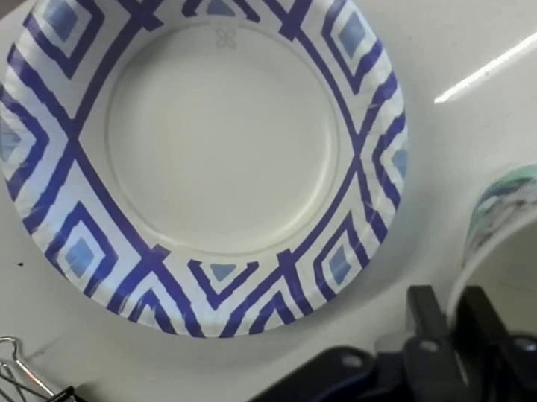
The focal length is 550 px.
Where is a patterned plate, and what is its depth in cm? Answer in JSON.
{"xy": [202, 124], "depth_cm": 23.3}
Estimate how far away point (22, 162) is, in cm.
20.2
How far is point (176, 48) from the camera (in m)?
0.224
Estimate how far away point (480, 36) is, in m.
0.234
